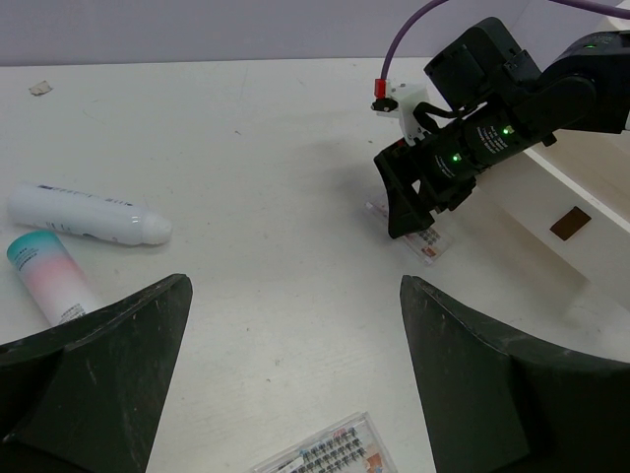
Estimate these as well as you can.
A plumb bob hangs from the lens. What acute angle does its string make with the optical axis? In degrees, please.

37 deg

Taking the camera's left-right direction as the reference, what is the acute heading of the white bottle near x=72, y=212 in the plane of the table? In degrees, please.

5 deg

